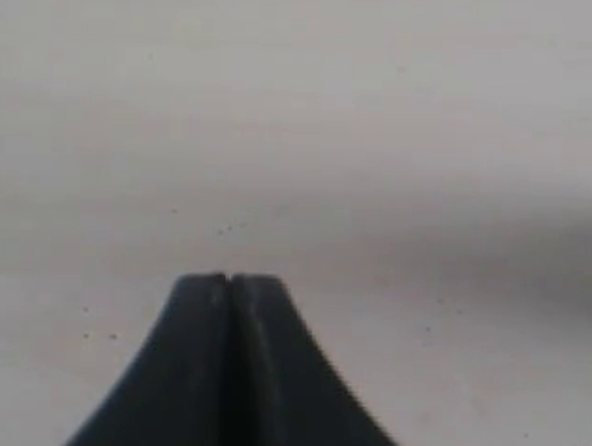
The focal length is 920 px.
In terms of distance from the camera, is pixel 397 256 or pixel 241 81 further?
pixel 241 81

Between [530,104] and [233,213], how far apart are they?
169mm

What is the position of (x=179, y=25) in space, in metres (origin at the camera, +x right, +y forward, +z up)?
(-0.064, 0.498, 0.108)

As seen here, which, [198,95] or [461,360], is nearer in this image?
[461,360]

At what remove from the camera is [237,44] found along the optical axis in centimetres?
48.8

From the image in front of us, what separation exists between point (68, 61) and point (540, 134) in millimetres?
237

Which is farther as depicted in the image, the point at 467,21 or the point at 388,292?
the point at 467,21

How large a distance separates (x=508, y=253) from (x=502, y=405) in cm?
7.5

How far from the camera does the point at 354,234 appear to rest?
1.268ft

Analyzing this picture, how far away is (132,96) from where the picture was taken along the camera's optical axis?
0.447m

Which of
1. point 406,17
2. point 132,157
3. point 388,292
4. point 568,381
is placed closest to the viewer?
point 568,381

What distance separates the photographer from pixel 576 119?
457mm

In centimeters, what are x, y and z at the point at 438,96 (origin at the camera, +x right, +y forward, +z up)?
(7.1, 46.4, 6.3)

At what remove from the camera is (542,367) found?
346mm

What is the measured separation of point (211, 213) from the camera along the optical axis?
39.0 centimetres

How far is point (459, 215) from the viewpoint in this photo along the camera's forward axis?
0.400 metres

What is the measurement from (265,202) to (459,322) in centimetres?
9.4

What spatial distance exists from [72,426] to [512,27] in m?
0.333

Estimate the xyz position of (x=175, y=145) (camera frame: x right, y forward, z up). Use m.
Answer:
(-0.055, 0.421, 0.035)

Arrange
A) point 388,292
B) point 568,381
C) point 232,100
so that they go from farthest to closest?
point 232,100 > point 388,292 > point 568,381

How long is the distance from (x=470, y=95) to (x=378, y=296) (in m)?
0.149

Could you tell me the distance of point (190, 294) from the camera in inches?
4.35

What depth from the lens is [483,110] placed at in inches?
18.06
